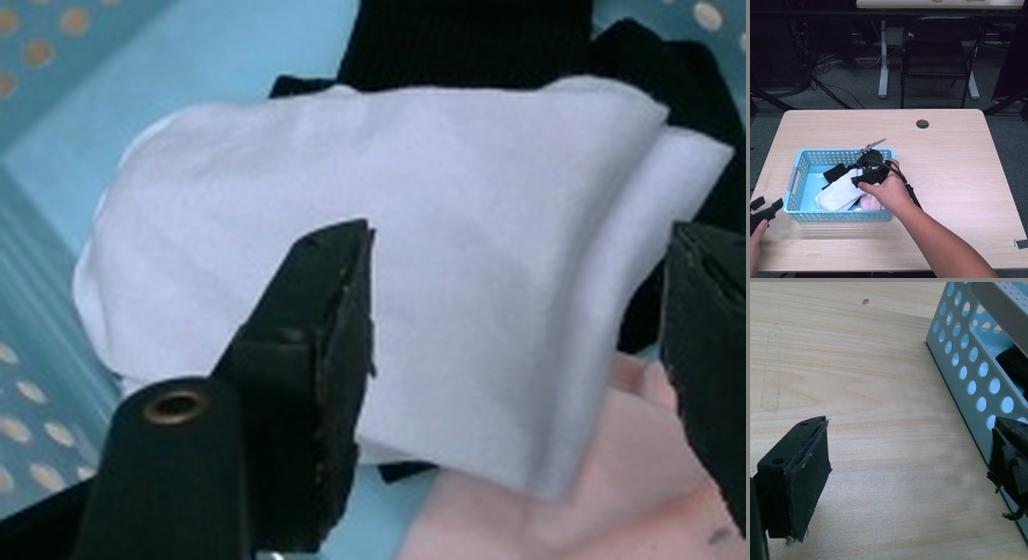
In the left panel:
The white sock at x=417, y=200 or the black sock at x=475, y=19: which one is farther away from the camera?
The black sock.
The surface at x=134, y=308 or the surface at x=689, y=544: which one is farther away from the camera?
The surface at x=134, y=308.
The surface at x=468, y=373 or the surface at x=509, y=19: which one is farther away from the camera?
The surface at x=509, y=19.
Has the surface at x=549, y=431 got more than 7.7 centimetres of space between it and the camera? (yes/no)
Yes.
